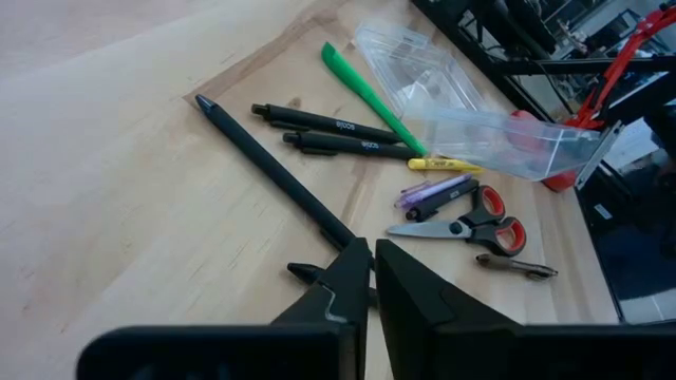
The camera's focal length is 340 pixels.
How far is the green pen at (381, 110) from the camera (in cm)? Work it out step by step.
True size ≈ 13.5 cm
Opposite edges: (322, 48), (424, 155)
Size in the image = √((424 − 322)² + (155 − 48)²) = 148 px
Distance = focal length × true size ÷ size in the image = 340 × 13.5 ÷ 148 = 31.0 cm
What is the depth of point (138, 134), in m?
0.167
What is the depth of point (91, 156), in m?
0.149
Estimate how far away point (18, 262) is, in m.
0.117
